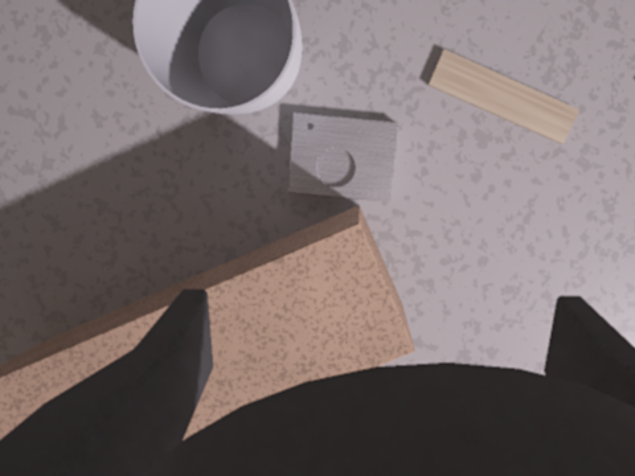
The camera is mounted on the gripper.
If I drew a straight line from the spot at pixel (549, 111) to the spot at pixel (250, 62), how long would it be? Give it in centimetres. 19.7
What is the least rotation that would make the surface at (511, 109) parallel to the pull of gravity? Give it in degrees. 90
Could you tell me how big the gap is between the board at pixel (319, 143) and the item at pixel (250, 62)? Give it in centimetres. 1.2
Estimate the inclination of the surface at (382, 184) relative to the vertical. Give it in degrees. 90
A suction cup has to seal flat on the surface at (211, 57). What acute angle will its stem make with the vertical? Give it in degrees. 0
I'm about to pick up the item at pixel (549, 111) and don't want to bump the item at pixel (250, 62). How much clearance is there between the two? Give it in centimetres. 8.3
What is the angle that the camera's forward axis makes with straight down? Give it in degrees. 10
